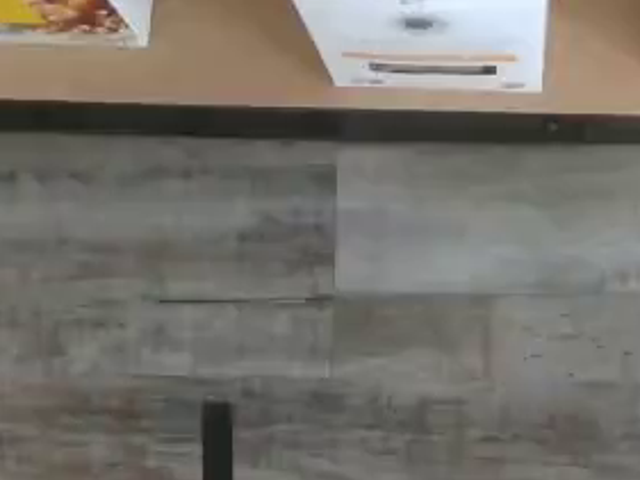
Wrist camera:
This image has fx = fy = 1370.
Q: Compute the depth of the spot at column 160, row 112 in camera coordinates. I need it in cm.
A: About 84.8 centimeters from the camera.
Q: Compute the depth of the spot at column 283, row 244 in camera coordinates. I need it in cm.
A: About 86.7 centimeters from the camera.
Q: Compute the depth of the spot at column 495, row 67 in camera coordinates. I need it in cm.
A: About 74.4 centimeters from the camera.
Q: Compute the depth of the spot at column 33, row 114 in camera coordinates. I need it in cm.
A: About 89.0 centimeters from the camera.
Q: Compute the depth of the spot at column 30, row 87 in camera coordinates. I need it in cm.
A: About 83.3 centimeters from the camera.
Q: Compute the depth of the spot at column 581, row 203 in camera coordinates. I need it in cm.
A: About 84.3 centimeters from the camera.
